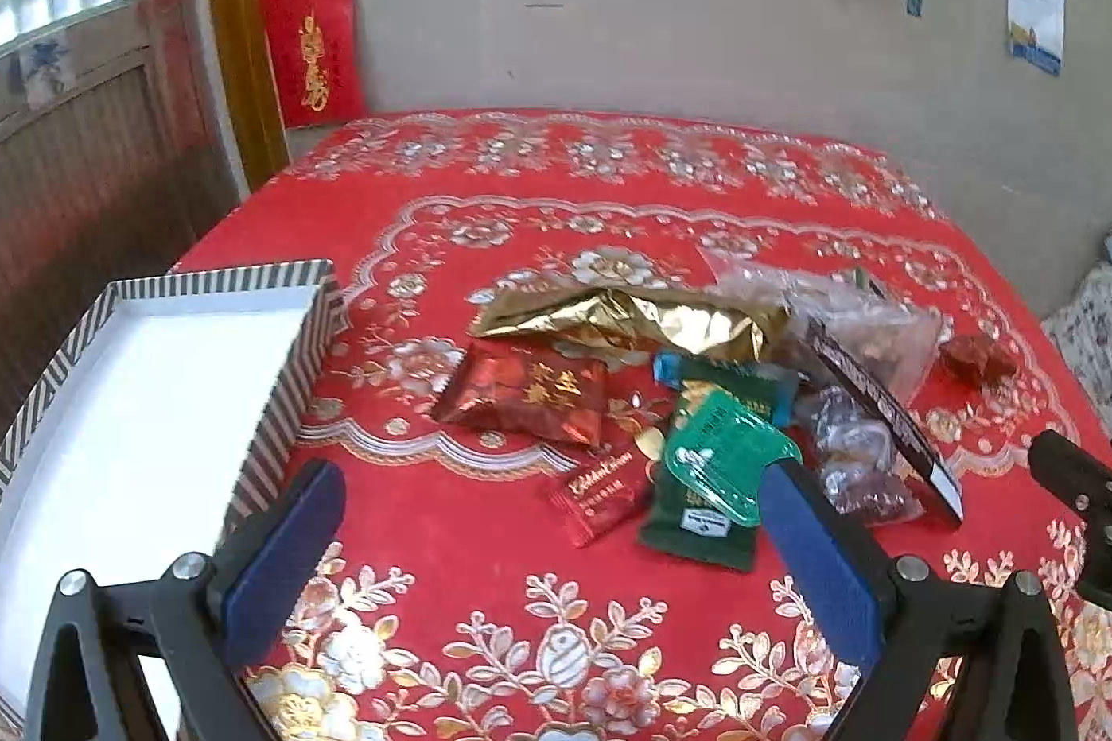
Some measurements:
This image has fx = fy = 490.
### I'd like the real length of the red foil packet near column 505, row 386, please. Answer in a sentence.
That's around 0.077 metres.

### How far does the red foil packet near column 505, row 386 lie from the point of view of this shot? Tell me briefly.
About 0.232 metres from the camera.

